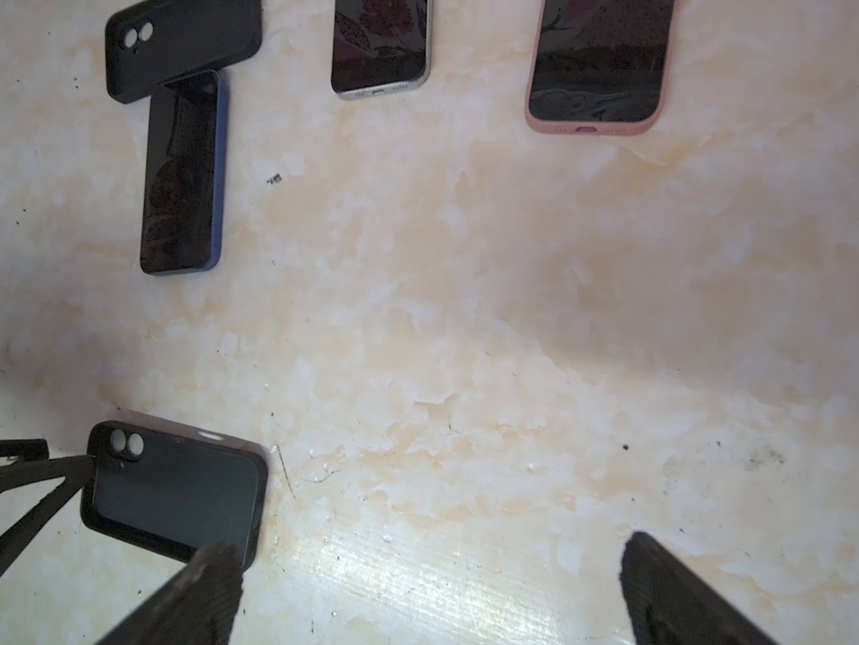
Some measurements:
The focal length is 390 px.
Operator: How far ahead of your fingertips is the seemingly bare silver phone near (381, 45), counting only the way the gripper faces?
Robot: ~25.8 cm
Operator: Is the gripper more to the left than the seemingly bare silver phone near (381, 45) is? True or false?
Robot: false
